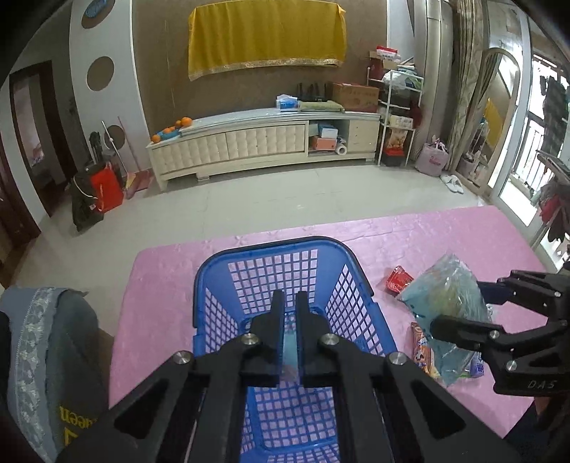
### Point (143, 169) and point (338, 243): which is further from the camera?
Point (143, 169).

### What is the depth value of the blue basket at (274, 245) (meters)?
0.248 meters.

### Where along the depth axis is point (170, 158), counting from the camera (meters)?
1.269 meters.

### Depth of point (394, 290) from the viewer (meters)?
0.325 meters.

